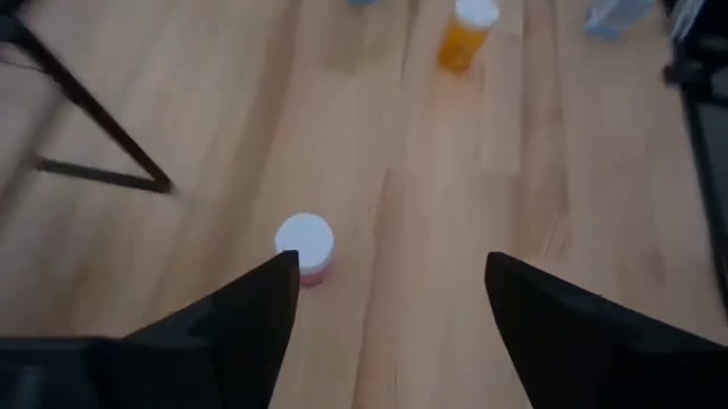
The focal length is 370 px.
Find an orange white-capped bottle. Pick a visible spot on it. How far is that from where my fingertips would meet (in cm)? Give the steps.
Where the fingertips would meet: at (400, 272), depth ~ 11.0 cm
Orange white-capped bottle: at (466, 30), depth ~ 35.5 cm
Ahead = object depth - fingertip depth = 35.5 - 11.0 = 24.5 cm
Right of the fingertips ~ 8.8 cm
Down from the fingertips ~ -19.2 cm
Total distance = sqrt(ahead**2 + right**2 + down**2) = sqrt(24.5**2 + 8.8**2 + (-19.2)**2) = 32.3 cm
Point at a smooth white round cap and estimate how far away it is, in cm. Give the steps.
Position in the image: (304, 234)
Edges: (285, 221), (329, 262)
Span in pixels = sqrt((329 - 285)**2 + (262 - 221)**2) = 60 px
Physical span ~ 4.0 cm
Depth = focal length * physical span / span in pixels = 370 * 4.0 / 60 = 24.7 cm
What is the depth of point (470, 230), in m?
0.34
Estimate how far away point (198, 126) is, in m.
0.35
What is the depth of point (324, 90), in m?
0.38
